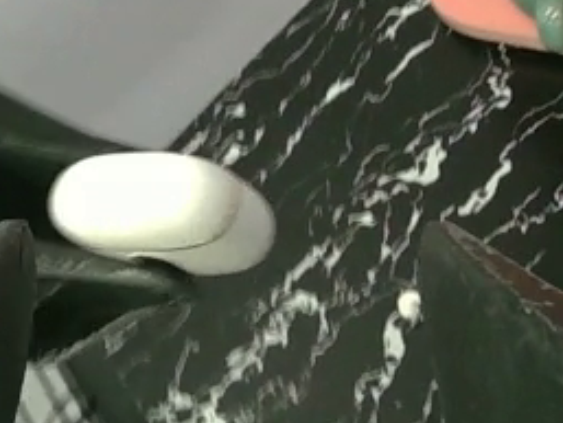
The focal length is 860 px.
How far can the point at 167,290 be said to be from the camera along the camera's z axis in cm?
22.2

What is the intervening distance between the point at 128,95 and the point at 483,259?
2.392 ft

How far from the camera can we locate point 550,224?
0.596 metres

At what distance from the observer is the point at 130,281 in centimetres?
22.2

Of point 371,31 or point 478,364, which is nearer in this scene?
point 478,364

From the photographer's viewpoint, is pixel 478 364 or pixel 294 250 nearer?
pixel 478 364

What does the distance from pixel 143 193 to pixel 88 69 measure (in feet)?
1.996

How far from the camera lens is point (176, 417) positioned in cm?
66.8

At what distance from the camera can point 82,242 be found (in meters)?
0.219

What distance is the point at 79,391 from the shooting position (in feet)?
2.379

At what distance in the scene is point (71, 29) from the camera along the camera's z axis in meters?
0.749

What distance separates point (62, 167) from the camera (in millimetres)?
241

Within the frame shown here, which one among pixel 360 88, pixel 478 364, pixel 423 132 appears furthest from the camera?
pixel 360 88

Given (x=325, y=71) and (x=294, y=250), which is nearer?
(x=294, y=250)

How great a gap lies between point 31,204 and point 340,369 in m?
0.385

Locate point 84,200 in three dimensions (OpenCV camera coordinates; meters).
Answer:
(-0.049, -0.003, 0.212)

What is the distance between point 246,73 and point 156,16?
0.101 meters

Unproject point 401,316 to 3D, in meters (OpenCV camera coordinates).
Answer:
(0.083, 0.072, 0.616)

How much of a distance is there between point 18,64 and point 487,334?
0.697 m

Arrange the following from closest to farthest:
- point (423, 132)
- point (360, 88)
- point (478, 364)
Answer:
point (478, 364), point (423, 132), point (360, 88)

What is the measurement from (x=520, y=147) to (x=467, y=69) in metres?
0.092

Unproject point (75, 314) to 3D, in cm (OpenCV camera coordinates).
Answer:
(-6.1, 3.0, 25.3)

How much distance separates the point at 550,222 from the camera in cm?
59.7
